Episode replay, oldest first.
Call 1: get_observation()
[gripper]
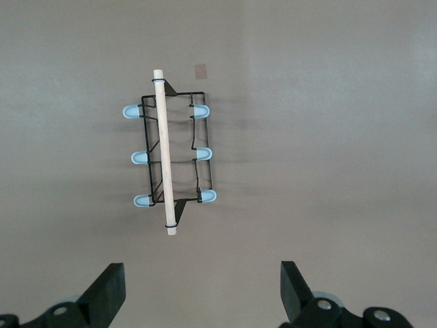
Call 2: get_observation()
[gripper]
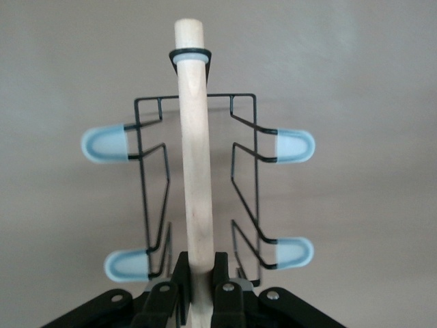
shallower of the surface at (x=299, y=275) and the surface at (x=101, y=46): surface at (x=101, y=46)
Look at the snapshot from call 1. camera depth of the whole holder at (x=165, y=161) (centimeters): 39.4
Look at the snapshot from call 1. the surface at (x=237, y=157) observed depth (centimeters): 57.7
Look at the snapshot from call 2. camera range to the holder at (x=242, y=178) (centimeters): 39.9
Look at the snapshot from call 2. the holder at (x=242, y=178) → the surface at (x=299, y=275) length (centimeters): 19.2
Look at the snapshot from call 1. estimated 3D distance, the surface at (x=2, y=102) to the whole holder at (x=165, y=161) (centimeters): 41.4
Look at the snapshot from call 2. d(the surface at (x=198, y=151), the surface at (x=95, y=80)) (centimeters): 31.3
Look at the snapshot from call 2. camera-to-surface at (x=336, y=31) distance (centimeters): 35.5
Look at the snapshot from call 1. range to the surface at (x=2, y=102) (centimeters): 54.0
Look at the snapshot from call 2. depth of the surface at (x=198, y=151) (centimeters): 12.5
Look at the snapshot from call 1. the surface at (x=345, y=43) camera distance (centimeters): 55.0
